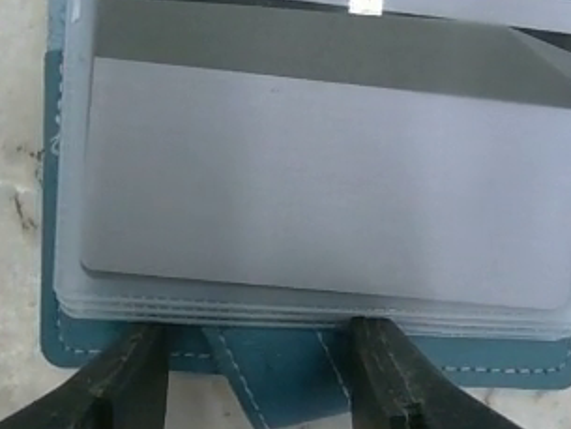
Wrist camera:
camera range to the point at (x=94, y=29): 0.132 metres
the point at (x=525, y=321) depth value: 0.141 metres
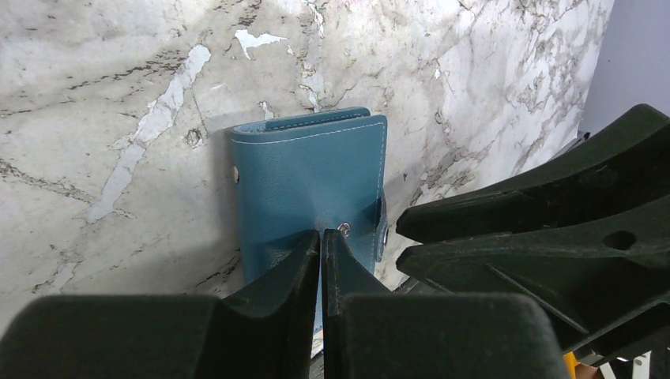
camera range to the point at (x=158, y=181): 0.110 metres
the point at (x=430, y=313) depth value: 0.033 metres
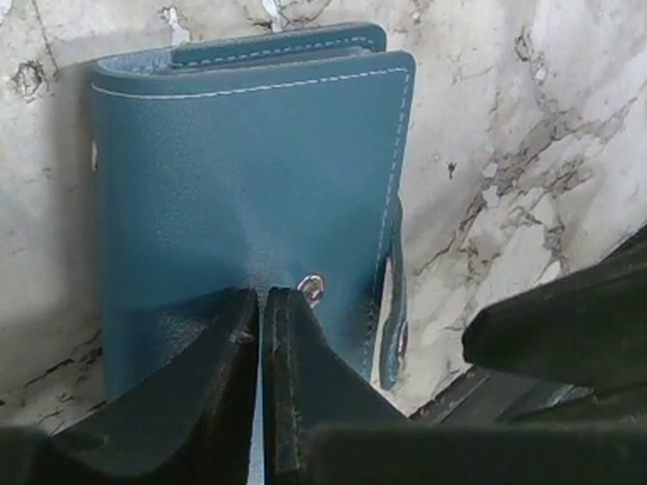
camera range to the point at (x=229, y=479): 0.098 metres
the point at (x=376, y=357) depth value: 0.205 metres
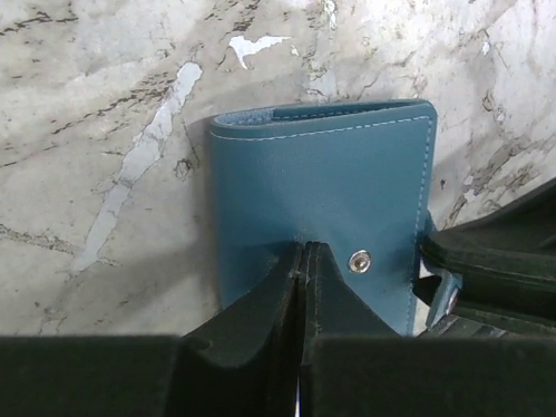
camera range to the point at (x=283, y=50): 0.146 metres
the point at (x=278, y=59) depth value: 0.146 metres
